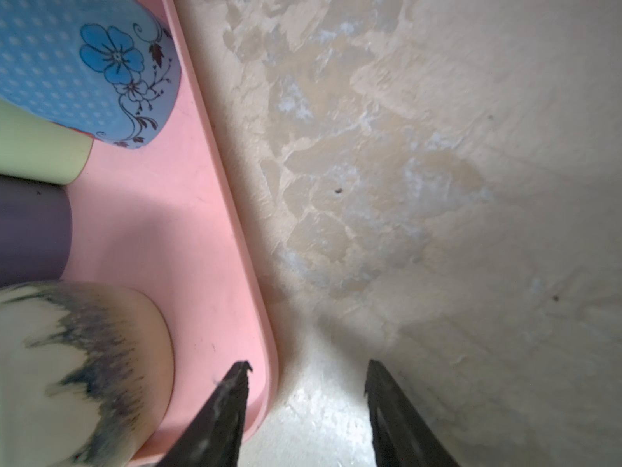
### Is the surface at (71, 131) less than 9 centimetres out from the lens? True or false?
False.

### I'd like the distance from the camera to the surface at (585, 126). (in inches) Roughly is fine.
~3 inches.

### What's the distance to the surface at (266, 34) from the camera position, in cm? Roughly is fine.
~14 centimetres.

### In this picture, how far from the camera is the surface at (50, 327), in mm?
~107 millimetres.

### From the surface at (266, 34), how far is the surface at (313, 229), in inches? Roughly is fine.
~4 inches.

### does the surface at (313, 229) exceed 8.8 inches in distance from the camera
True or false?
False.

